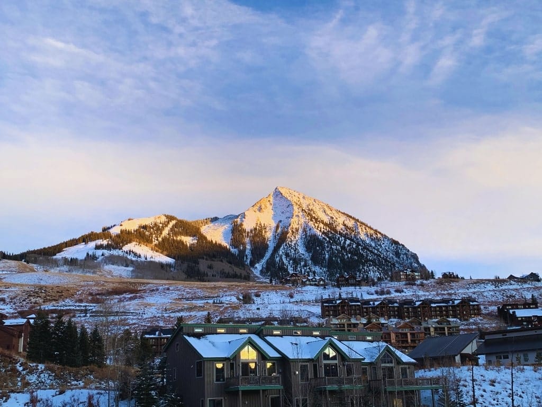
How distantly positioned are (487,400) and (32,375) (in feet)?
137

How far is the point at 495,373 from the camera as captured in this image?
2021 inches

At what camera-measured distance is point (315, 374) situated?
47.6 meters

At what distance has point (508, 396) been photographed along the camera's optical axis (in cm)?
4788

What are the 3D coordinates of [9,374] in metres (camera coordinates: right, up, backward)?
(-24.18, -15.80, -50.16)

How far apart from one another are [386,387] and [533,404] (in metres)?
12.3

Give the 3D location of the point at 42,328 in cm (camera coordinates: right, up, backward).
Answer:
(-2489, -1355, -5891)

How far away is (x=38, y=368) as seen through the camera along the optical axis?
176 ft

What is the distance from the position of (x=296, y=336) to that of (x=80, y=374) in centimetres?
2216

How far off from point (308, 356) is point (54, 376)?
81.3 ft

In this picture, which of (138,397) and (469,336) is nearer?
(138,397)

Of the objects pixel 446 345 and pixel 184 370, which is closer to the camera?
pixel 184 370

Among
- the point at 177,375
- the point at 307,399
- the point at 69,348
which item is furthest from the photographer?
the point at 69,348

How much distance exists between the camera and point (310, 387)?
1799 inches

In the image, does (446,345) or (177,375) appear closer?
(177,375)

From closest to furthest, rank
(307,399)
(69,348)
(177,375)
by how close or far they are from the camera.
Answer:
(307,399) < (177,375) < (69,348)

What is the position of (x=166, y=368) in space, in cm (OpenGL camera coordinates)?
(-980, -1554, -5106)

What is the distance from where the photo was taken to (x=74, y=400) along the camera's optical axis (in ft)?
150

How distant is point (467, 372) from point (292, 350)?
17666 mm

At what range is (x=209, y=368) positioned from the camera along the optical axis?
43781mm

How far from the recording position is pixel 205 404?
141ft

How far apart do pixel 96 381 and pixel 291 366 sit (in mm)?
20766

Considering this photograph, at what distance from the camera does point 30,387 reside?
48.0 m
